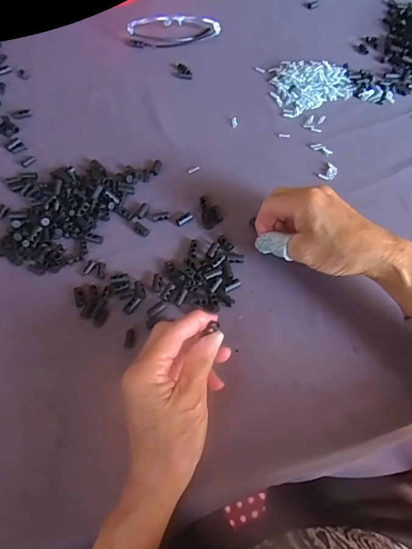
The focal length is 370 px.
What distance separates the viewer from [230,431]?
1.084 feet

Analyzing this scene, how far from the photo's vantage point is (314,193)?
32.9 cm

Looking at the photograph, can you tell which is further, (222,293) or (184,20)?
(184,20)

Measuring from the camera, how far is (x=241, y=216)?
417 millimetres

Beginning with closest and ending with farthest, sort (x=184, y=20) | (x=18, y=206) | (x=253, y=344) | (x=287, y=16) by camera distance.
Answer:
(x=253, y=344) → (x=18, y=206) → (x=184, y=20) → (x=287, y=16)

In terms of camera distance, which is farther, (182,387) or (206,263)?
(206,263)

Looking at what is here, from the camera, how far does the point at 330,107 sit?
0.508 metres

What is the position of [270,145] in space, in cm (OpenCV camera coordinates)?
(8.1, -16.4, 47.4)

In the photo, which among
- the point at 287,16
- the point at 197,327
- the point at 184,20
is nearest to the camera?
the point at 197,327

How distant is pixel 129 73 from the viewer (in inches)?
20.66

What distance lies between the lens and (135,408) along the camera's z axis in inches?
10.05

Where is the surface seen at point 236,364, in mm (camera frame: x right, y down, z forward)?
(28, 83, 345)

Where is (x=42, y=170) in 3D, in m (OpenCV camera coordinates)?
(-0.191, -0.121, 0.437)

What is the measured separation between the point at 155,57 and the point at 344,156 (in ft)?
1.011

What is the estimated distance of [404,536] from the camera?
0.349 meters

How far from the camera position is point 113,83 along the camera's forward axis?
514mm

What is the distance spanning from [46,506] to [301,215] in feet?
1.040

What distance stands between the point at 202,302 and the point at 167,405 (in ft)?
0.412

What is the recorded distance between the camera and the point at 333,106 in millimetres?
510

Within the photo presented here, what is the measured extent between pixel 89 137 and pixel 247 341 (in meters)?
0.320

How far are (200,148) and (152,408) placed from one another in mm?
330

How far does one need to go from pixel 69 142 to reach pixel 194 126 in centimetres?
15.8

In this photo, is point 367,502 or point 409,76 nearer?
point 367,502
